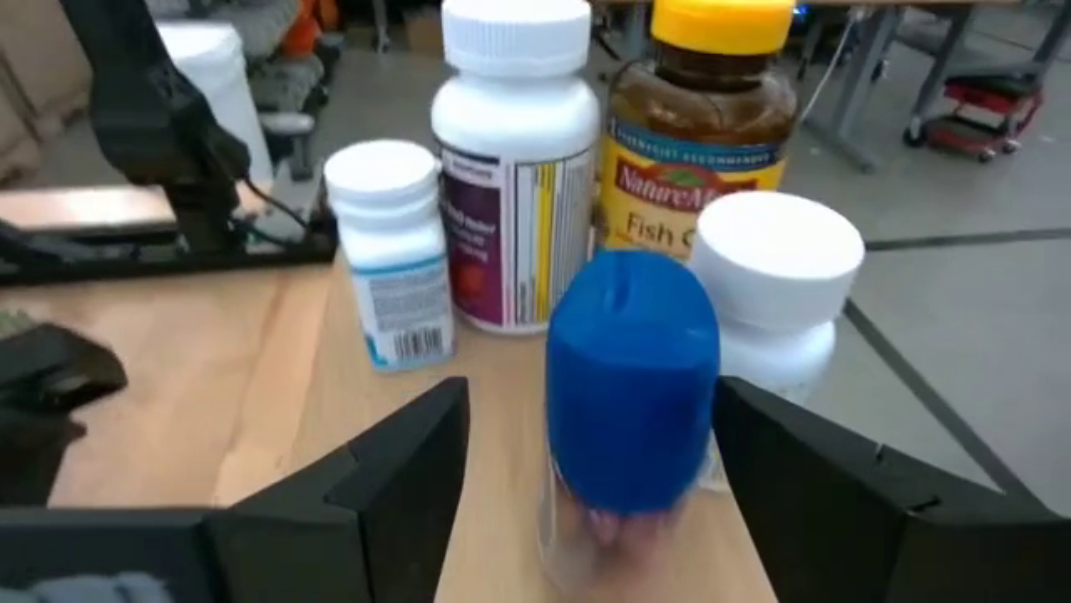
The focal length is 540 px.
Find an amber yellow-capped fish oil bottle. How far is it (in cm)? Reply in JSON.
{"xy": [703, 124], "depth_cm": 18.8}
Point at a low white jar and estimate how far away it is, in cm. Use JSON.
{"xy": [773, 275], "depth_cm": 13.5}
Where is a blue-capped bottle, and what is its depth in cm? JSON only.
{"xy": [633, 377], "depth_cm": 11.0}
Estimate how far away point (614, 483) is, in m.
0.125
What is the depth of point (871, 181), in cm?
249.5
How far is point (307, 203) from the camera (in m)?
0.564
